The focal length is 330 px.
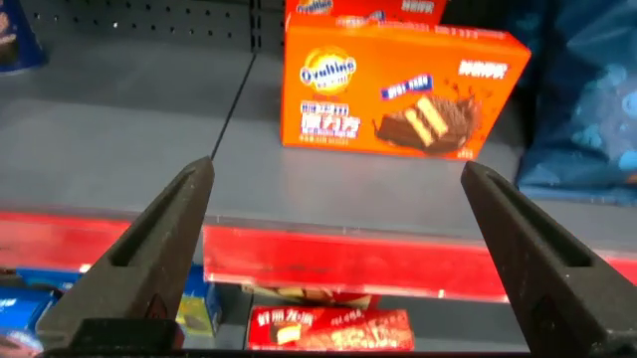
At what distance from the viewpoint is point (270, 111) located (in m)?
0.33

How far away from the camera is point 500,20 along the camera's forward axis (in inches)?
15.63

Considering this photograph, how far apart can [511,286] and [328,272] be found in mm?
155

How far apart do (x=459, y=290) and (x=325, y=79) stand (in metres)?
0.19

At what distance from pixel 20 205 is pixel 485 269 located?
0.33 meters

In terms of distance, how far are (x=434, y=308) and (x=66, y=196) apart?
61.1 cm

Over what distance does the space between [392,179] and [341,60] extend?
104mm

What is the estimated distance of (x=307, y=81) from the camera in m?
0.25

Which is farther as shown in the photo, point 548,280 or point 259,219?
point 259,219

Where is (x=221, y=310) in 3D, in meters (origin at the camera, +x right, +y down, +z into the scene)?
(-0.169, 0.232, 0.569)

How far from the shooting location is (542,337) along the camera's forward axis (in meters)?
0.08

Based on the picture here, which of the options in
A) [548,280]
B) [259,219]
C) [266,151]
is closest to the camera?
[548,280]

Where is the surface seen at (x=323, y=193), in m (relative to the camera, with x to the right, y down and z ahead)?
(0.005, 0.012, 0.253)

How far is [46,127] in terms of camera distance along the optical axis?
10.92 inches

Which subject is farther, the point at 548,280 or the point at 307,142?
the point at 307,142

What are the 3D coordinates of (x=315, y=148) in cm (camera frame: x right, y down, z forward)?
(-0.2, -2.7, 29.1)

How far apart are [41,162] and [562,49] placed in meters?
0.44

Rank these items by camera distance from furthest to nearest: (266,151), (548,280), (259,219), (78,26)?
(78,26), (266,151), (259,219), (548,280)

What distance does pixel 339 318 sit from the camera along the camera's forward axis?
493 millimetres

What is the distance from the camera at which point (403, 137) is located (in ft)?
0.92

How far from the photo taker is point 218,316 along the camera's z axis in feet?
1.83

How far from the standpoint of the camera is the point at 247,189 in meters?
0.25

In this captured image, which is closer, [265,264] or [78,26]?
[265,264]
